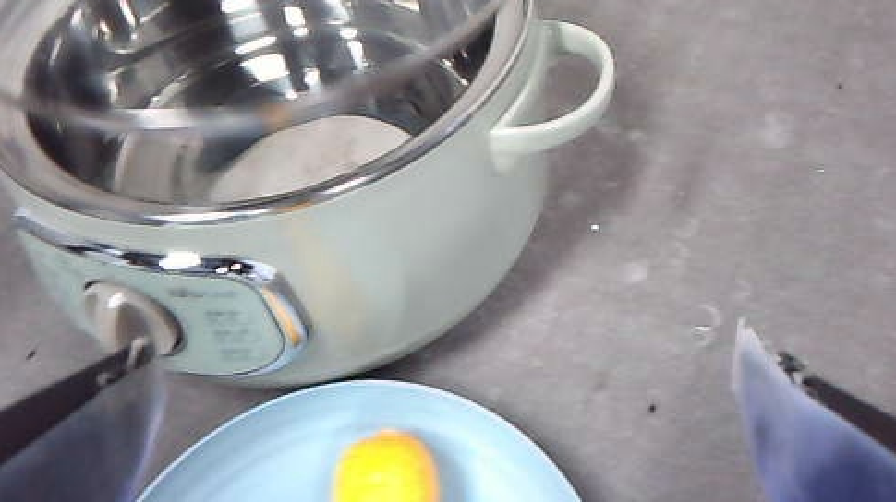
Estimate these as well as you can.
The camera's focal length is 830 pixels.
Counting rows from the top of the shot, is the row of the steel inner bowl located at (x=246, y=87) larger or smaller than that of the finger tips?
smaller
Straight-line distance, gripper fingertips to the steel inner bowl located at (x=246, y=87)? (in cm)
36 cm
